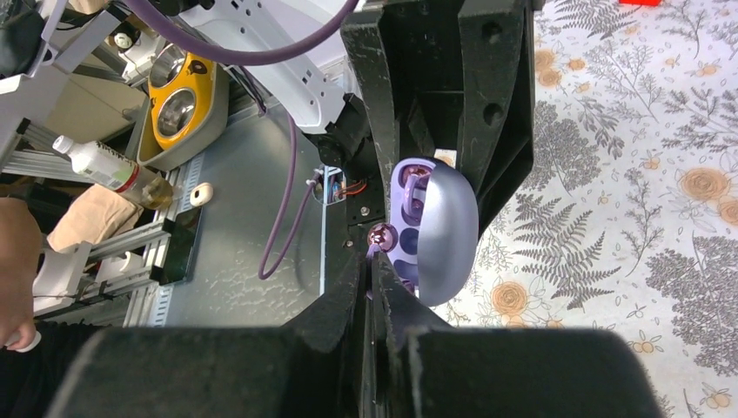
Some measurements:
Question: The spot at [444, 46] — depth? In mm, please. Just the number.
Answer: 168

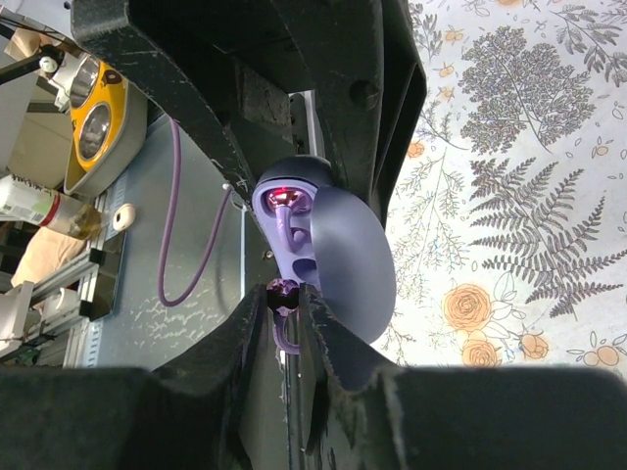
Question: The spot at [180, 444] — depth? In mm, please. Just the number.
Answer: 43

